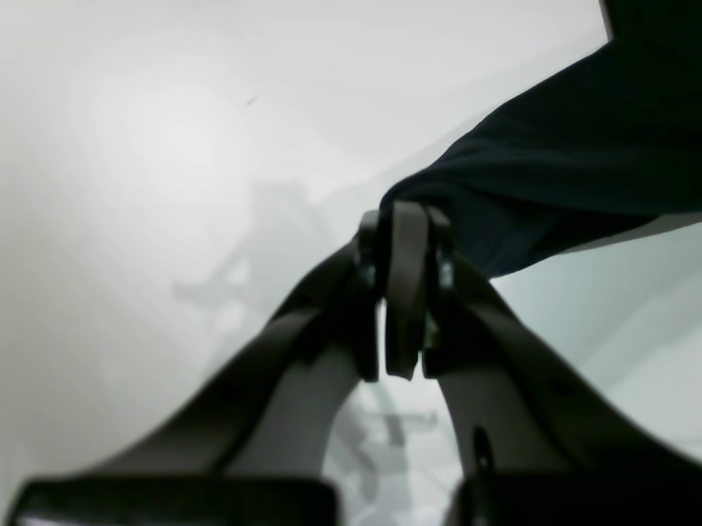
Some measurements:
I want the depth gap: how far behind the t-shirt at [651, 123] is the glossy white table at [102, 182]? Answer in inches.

Roughly 3.4 inches farther from the camera.

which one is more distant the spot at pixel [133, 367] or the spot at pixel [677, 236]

The spot at pixel [133, 367] lies farther out.

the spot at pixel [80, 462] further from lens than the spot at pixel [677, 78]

yes

